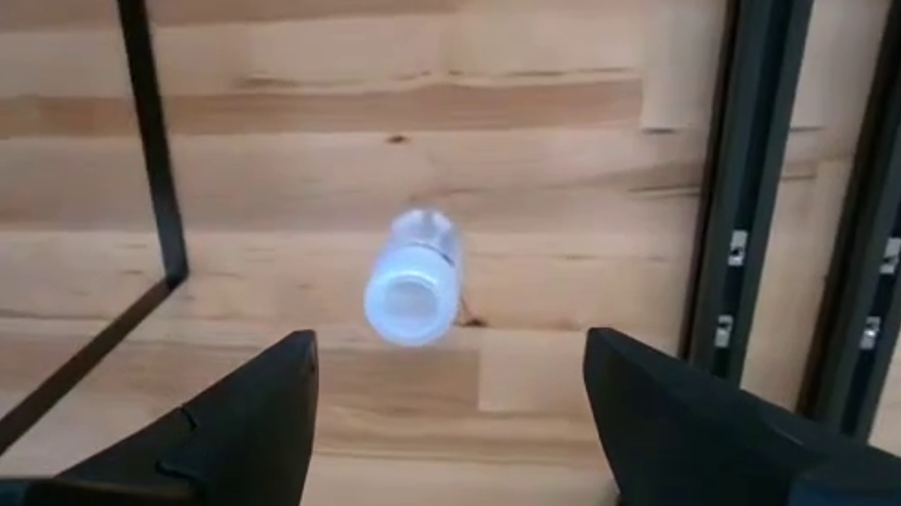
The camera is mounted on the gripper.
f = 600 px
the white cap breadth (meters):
0.031
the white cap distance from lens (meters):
0.200
